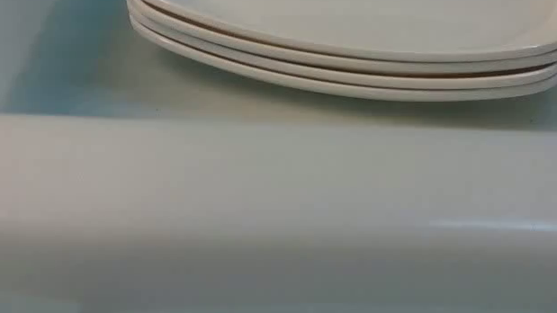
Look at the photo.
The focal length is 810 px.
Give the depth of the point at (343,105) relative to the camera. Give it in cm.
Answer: 41.3 centimeters
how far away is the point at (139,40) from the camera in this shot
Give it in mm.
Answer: 464 millimeters
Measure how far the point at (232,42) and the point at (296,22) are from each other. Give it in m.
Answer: 0.033 meters
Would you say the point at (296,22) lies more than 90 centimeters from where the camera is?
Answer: No
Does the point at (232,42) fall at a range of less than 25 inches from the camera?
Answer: Yes
